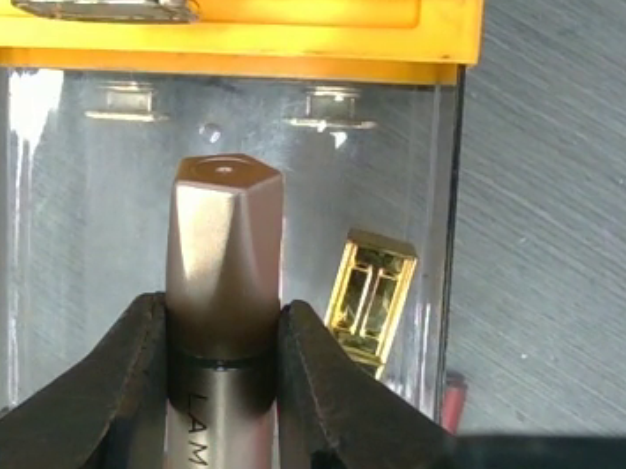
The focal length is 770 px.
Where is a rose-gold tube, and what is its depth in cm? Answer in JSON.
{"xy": [221, 318], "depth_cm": 12.9}
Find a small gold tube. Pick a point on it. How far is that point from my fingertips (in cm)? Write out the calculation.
Where the fingertips would meet: pixel (220, 314), depth ≈ 14.9 cm
Small gold tube: pixel (369, 295), depth ≈ 24.5 cm
Ahead = object depth − fingertip depth = 24.5 − 14.9 = 9.6 cm
Right of the fingertips ≈ 4.6 cm
Down from the fingertips ≈ 0.6 cm
Straight-line distance = √(ahead² + right² + down²) = √(9.6² + 4.6² + 0.6²) = 10.7 cm
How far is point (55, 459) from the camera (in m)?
0.072
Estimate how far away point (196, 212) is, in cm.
12.5
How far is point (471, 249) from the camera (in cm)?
33.4
